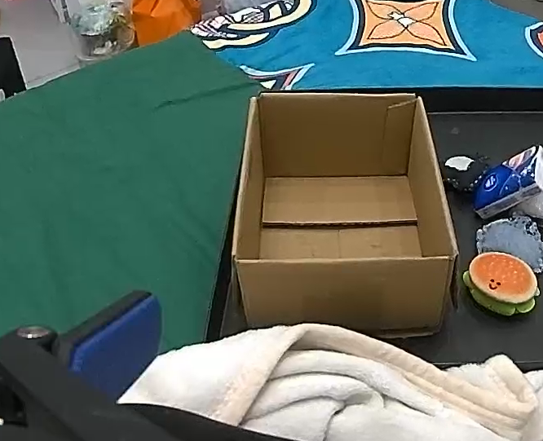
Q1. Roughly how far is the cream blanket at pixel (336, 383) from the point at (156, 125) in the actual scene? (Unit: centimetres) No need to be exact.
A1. 43 cm

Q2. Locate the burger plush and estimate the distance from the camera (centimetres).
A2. (503, 279), 45 cm

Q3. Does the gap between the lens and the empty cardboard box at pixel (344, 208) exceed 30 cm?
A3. yes

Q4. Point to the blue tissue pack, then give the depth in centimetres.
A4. (511, 179), 50 cm

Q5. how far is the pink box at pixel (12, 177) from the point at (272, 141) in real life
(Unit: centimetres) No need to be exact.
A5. This image doesn't seem to have a pink box in it.

